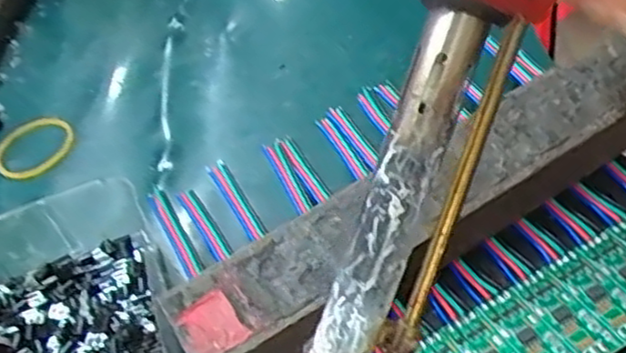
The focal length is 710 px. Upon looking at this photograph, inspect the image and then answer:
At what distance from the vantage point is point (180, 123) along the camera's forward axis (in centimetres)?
30.1

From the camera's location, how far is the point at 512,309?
0.660 feet

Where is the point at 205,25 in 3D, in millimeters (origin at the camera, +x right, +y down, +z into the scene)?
(-52, -73, 346)

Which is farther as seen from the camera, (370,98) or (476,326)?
(370,98)

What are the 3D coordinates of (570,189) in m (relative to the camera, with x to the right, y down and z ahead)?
(0.081, 0.004, 0.224)

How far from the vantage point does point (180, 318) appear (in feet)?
0.638

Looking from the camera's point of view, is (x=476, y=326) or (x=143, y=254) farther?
(x=143, y=254)

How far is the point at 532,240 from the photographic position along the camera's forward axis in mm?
216

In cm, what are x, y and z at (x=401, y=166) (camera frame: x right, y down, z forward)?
(1.8, -0.2, 14.5)

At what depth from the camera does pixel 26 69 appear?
35.1 cm

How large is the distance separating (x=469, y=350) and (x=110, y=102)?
0.197 m

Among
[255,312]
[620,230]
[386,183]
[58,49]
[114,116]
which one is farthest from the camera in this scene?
[58,49]

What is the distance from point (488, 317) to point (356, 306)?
67mm

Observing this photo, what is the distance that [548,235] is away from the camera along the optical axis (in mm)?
216

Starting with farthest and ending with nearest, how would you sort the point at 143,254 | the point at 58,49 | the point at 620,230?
the point at 58,49 → the point at 143,254 → the point at 620,230

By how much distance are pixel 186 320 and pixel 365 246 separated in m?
0.070

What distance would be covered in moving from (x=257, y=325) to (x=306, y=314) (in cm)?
1.3

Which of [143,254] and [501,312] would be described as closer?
[501,312]

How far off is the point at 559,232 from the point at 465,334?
0.151 feet

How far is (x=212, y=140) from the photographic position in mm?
292

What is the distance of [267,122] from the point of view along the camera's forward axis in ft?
0.970

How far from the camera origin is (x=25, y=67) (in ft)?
1.153
